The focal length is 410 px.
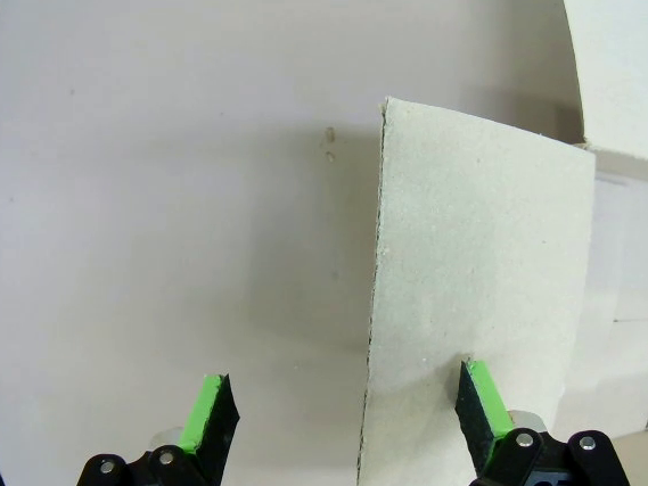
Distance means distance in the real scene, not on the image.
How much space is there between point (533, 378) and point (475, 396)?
0.192ft

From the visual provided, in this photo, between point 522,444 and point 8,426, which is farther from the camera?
point 8,426

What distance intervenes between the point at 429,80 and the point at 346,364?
0.681ft

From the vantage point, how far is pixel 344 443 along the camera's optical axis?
0.29m

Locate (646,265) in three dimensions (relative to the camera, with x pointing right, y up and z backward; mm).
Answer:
(286, -17, -287)

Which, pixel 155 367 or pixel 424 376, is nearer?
pixel 424 376

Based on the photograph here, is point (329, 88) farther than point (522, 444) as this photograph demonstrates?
Yes

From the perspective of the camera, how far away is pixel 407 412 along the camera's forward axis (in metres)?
0.15

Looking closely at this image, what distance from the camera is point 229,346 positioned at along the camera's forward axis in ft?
0.92

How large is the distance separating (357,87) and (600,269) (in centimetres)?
23.9

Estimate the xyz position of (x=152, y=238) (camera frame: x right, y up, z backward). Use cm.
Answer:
(-11.8, 0.4, -26.9)

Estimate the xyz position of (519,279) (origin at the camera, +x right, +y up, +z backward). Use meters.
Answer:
(0.077, -0.014, -0.149)

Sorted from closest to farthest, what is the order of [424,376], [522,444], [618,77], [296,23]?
[522,444] → [424,376] → [618,77] → [296,23]

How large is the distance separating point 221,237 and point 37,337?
18.3 cm

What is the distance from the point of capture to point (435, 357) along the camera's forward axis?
0.15m

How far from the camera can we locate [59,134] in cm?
25.6

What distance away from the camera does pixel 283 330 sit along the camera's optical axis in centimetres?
28.0

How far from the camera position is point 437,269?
14.2 cm

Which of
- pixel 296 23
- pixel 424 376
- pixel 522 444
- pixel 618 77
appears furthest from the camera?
pixel 296 23

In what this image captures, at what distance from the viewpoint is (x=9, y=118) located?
9.91 inches

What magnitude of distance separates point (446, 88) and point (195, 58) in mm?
174

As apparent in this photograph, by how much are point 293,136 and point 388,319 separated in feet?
0.53

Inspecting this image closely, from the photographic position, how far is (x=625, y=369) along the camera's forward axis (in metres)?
0.30
